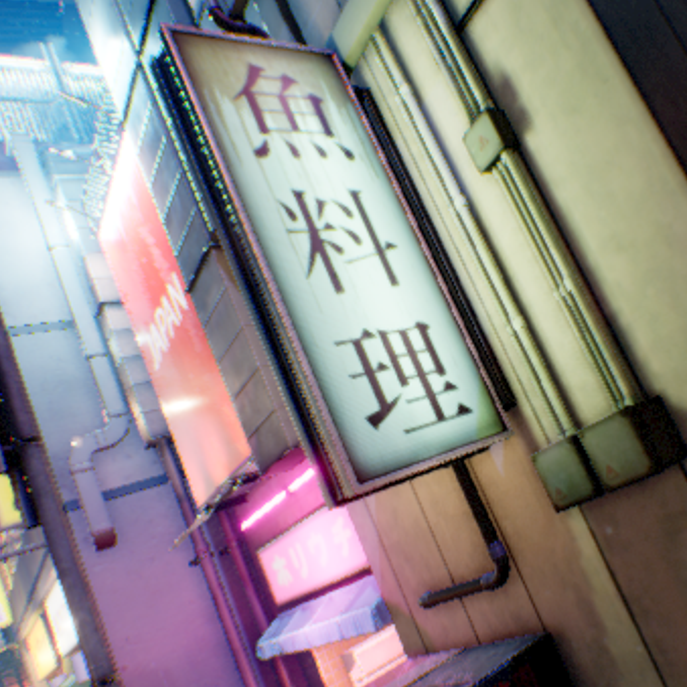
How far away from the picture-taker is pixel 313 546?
354 inches

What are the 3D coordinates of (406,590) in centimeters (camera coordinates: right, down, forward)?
(66, 254, 645)

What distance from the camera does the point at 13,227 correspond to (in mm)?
12305

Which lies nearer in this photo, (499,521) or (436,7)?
(436,7)

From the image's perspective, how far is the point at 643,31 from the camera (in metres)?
4.02

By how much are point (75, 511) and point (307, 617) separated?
3944 mm

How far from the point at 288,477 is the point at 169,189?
412cm

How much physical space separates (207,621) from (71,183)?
310 inches

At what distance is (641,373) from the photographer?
3792mm

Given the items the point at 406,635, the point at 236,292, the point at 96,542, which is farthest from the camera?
the point at 96,542

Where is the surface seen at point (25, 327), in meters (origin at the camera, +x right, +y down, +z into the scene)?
(-4.96, -0.19, 11.57)

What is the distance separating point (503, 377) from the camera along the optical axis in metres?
4.79

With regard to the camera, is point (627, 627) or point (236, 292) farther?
point (236, 292)

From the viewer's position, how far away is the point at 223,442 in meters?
9.18

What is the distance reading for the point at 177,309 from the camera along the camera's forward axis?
31.8ft

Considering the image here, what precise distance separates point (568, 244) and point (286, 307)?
186cm

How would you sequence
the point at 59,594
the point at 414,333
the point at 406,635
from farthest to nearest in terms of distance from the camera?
the point at 59,594, the point at 406,635, the point at 414,333

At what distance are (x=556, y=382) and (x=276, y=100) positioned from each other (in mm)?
2845

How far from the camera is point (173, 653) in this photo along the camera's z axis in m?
10.0

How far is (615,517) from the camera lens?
4117 mm

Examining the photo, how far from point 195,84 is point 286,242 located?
125cm

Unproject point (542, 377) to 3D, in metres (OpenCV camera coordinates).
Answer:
(1.40, 0.25, 4.36)
